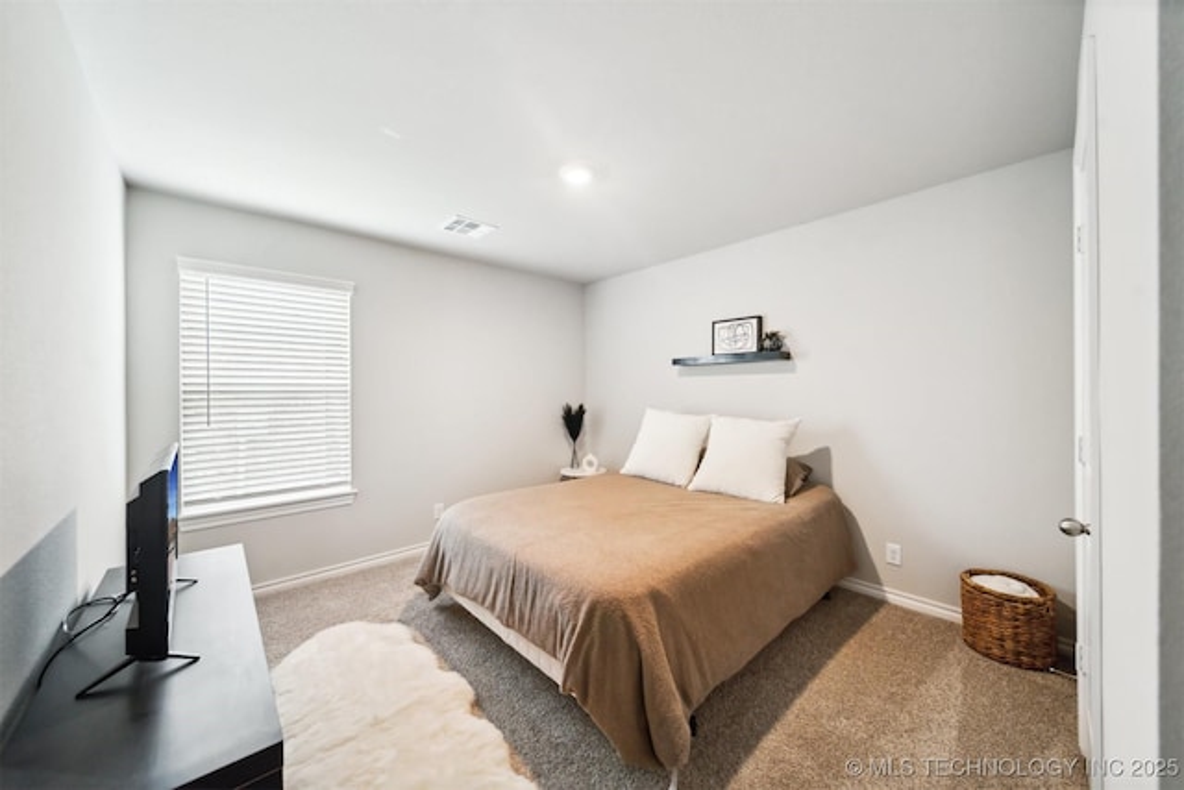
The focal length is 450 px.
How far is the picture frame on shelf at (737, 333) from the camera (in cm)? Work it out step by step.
Edges: (711, 335), (762, 335)
Real size ~ 38.1 cm
Size in pixels = 762 - 711 = 51 px
Depth = focal length * real size / size in pixels = 450 * 38.1 / 51 = 336.2 cm
